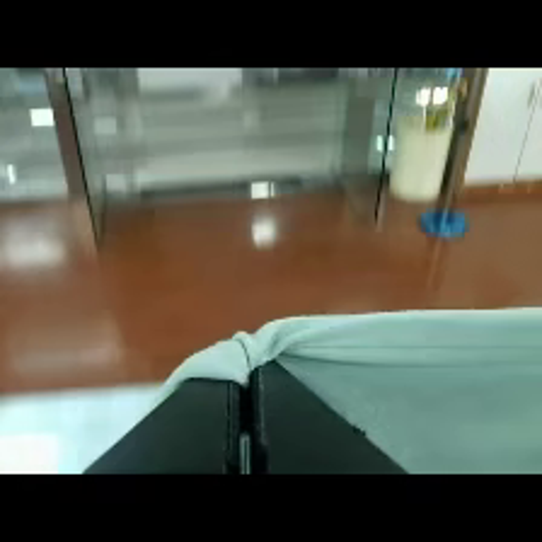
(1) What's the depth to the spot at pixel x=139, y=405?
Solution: 95 centimeters
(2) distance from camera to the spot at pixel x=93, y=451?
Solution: 87 centimeters
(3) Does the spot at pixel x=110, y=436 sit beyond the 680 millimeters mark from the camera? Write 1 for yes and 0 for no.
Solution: 1
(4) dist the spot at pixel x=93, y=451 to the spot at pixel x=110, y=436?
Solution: 3 centimeters
